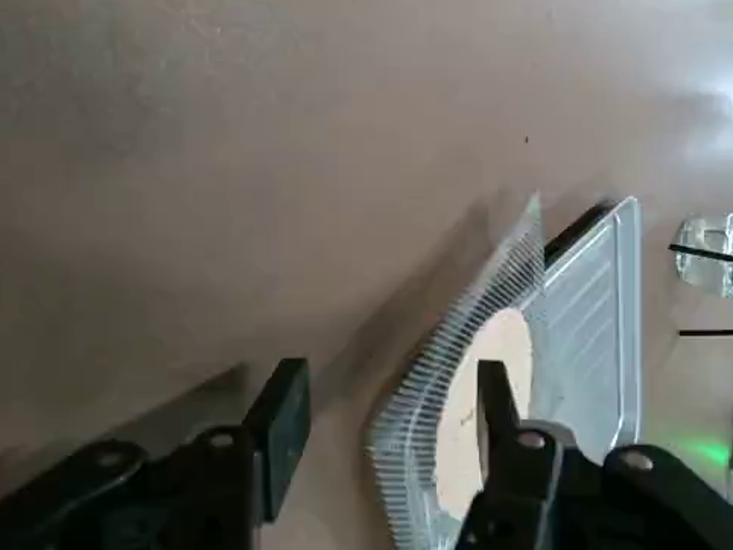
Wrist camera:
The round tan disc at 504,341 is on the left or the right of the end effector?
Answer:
right
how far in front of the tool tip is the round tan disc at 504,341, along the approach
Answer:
8.6 cm
